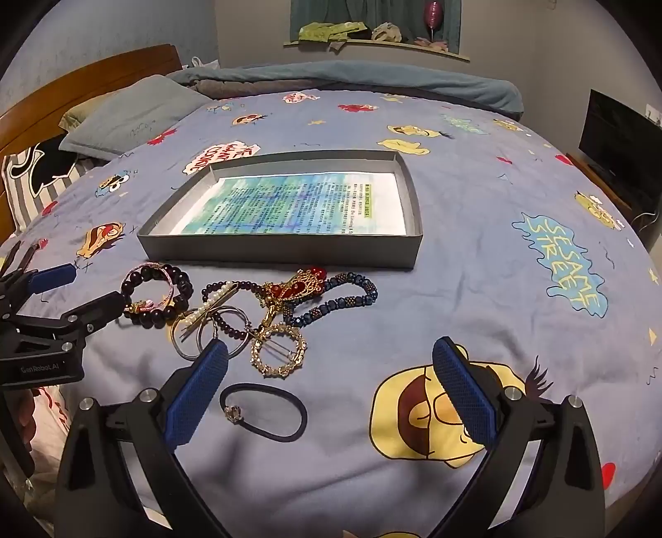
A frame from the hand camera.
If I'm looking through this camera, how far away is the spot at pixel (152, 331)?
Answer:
Looks like 187 millimeters.
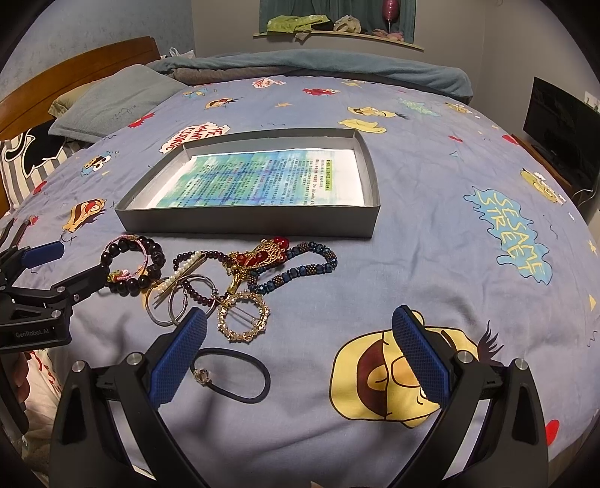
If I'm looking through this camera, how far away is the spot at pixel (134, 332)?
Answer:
Looks like 157 millimeters.
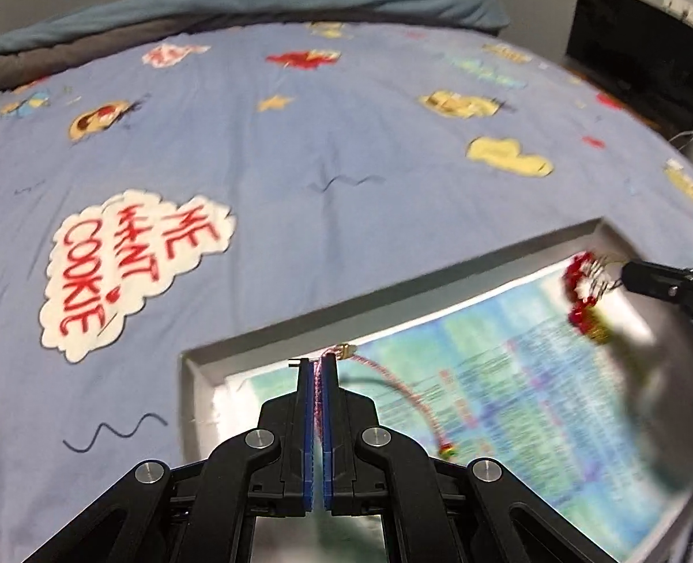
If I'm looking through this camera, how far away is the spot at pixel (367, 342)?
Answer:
Looks like 184 millimeters.
